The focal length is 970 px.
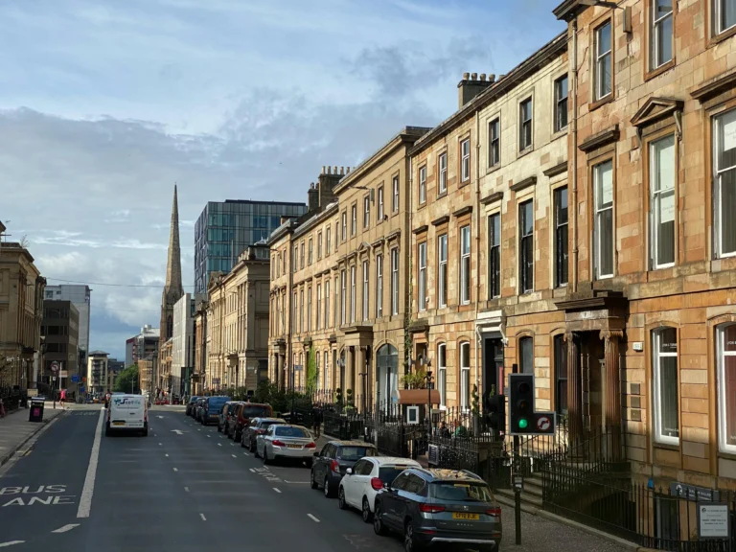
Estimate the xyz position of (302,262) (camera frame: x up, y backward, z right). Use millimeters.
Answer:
(953, -66375, -4503)

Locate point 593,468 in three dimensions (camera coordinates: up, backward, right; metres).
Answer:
(-4.46, -22.44, 5.23)

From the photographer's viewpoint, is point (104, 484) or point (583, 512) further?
point (104, 484)

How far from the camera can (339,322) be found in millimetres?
54875

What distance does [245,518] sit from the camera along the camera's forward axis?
21.9 m

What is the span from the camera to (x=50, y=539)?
18922 millimetres

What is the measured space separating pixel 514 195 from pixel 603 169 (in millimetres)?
6531

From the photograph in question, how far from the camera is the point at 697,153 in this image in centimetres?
1975

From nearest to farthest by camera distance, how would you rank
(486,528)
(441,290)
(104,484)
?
(486,528) → (104,484) → (441,290)

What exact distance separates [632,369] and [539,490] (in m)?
4.30

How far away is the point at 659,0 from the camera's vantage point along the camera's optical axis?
2202 centimetres

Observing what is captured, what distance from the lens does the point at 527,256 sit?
97.7 ft

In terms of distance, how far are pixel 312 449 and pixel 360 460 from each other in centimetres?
1117

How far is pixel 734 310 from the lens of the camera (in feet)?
61.4

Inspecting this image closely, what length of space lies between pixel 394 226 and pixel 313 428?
1272 centimetres

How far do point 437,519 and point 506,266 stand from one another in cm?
1428

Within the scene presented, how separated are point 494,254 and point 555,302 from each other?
6.02m

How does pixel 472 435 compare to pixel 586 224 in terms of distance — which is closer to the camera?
pixel 586 224

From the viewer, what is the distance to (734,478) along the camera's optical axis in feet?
61.2

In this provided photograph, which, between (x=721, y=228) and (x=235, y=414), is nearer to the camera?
(x=721, y=228)

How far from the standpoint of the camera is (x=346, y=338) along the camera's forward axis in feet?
164

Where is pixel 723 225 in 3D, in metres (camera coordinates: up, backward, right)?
(0.99, -19.12, 7.02)

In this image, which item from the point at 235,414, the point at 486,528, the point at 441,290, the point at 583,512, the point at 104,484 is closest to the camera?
the point at 486,528
